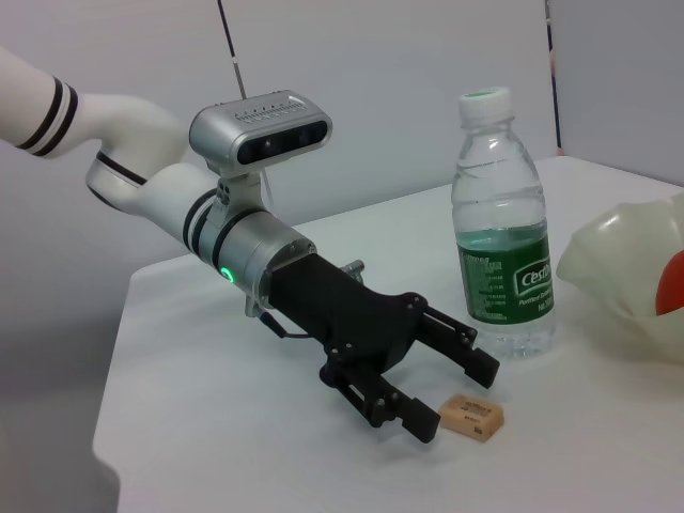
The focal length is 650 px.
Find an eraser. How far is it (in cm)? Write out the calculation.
Position in the image: (472, 418)
Endpoints: (442, 405), (500, 428)
Apparent size = √((500 − 442)² + (428 − 405)²) = 62 px
Real size ≈ 3.6 cm
Depth = focal length × real size ÷ apparent size = 650 × 3.6 ÷ 62 = 37.7 cm
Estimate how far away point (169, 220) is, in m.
0.47
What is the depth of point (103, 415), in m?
0.49
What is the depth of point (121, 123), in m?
0.48
